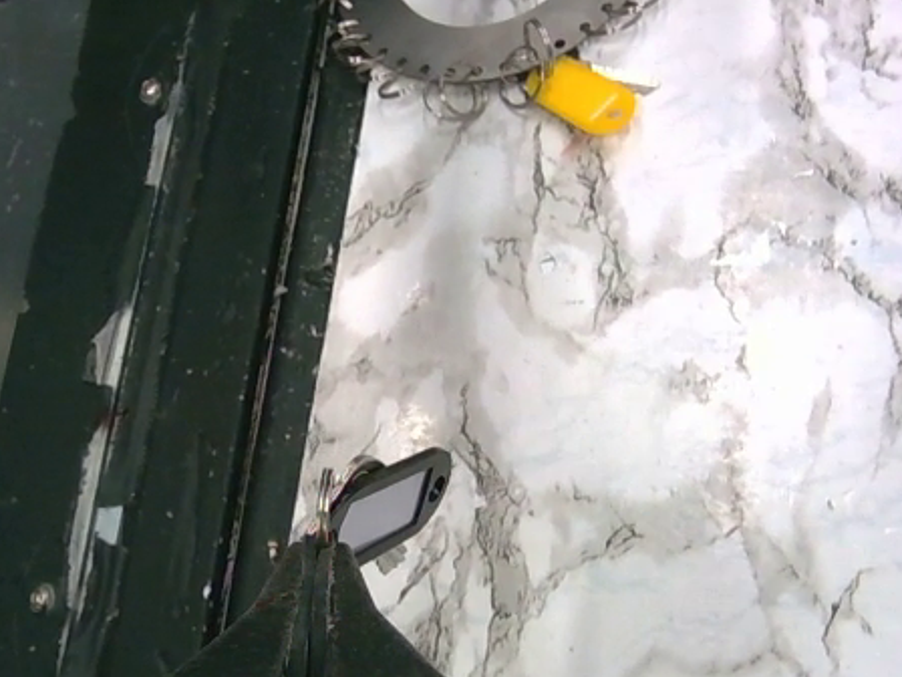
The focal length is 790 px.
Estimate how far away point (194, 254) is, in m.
0.352
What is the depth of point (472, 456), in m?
0.296
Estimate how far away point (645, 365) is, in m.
0.285
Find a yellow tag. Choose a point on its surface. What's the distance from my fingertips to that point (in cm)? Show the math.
Where the fingertips would meet: pixel (321, 560), depth ≈ 14.9 cm
Yellow tag: pixel (586, 99), depth ≈ 30.0 cm
Forward = object depth − fingertip depth = 30.0 − 14.9 = 15.1 cm
Right of the fingertips ≈ 9.5 cm
Down from the fingertips ≈ -15.5 cm
Distance = √(forward² + right² + down²) = √(15.1² + 9.5² + (-15.5)²) = 23.6 cm
